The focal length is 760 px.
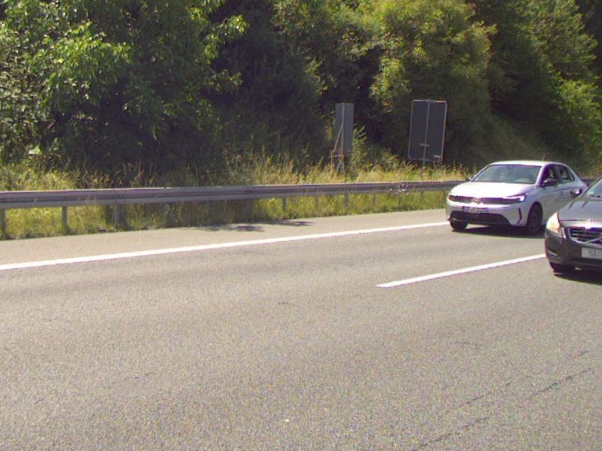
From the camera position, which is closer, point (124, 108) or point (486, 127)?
point (124, 108)

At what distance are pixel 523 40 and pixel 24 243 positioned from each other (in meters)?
35.8

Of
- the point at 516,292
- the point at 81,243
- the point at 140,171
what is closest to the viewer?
the point at 516,292

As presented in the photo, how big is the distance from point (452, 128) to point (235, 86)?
33.2 feet

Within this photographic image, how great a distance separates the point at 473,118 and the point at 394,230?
719 inches

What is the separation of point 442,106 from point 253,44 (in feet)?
22.5

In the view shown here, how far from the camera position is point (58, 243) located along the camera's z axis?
12.0 metres

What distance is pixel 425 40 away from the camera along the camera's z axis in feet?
101

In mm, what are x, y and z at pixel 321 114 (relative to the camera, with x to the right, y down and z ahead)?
(741, -4117, 29812)

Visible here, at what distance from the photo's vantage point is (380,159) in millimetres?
29522

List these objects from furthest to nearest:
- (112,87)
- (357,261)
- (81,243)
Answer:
(112,87)
(81,243)
(357,261)

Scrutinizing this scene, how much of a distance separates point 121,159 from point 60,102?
9.31 ft

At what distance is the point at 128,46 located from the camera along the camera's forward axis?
16.9 m

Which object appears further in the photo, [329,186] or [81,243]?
[329,186]

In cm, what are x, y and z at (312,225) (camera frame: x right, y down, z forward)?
(20, 0, 1655)

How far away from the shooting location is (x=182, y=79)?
20.1m

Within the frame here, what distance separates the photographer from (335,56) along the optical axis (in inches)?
1208

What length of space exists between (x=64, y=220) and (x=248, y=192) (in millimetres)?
5274

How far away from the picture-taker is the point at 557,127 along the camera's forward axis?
47275mm

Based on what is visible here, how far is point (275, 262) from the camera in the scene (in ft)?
35.1

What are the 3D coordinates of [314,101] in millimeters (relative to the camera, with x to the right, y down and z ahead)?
(431, -4207, 27311)

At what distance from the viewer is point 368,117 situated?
3182 cm

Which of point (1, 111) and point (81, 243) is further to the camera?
point (1, 111)
